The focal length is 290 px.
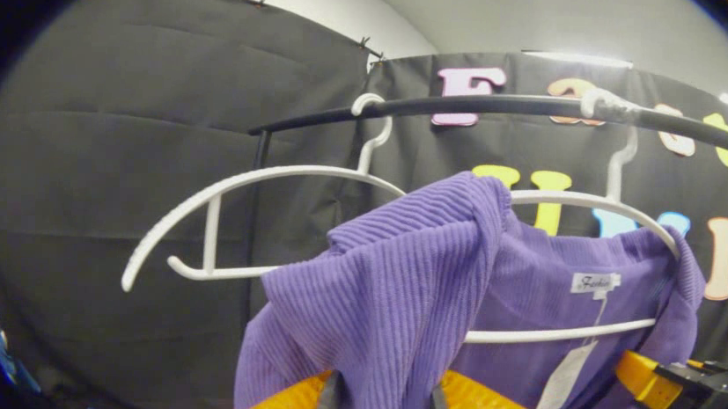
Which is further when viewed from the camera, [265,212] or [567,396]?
[265,212]

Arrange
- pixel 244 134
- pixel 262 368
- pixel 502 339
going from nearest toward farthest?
pixel 262 368 → pixel 502 339 → pixel 244 134

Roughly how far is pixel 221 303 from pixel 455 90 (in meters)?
1.30

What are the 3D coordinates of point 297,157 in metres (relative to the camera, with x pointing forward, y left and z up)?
(1.107, 0.272, 0.218)

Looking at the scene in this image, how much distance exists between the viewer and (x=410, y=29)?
101.01 inches

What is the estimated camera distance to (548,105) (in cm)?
17.6

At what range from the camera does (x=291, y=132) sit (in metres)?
1.09

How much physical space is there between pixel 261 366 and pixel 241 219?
897 millimetres

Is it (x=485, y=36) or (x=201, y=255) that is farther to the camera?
(x=485, y=36)

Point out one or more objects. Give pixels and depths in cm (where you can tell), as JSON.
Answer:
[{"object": "bare hanger", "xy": [213, 229]}, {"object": "purple ribbed shirt", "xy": [417, 302], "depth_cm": 9.7}, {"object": "black cloth wall", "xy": [144, 170], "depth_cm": 66.7}, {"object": "black rail", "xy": [514, 106], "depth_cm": 19.8}]

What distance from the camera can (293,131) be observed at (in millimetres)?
1094

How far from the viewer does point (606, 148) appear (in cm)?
63.9

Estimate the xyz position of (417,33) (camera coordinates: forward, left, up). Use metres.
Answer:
(2.698, -0.599, 2.312)

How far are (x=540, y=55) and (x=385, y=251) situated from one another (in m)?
1.21

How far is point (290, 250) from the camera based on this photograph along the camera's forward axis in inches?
41.98

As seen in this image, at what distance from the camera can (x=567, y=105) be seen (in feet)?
0.54

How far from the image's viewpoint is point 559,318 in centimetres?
15.4

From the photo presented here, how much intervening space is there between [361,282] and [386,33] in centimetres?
278.7
